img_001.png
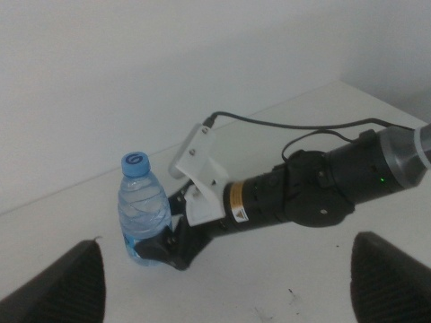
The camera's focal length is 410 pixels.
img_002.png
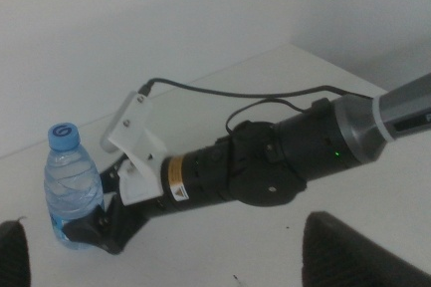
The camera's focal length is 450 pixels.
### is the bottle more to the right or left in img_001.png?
left

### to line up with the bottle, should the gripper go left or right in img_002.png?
left

